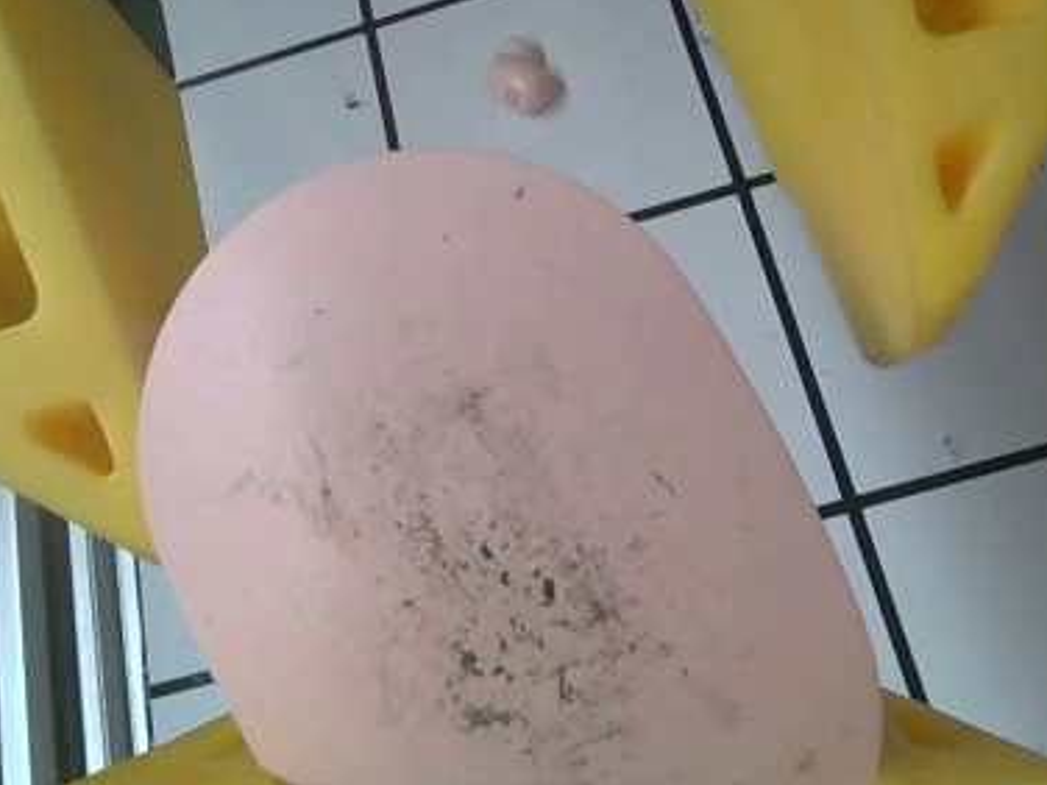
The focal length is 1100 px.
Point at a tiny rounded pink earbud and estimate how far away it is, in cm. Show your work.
Location: (519, 79)
Edge pixels: (497, 53), (550, 106)
Size in the image = √((550 - 497)² + (106 - 53)²) = 75 px
Physical size ≈ 2.3 cm
Distance = focal length × physical size / size in the image = 1100 × 2.3 / 75 = 33.7 cm
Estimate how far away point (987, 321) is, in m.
0.299
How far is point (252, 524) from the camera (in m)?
0.069
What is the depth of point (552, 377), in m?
0.068
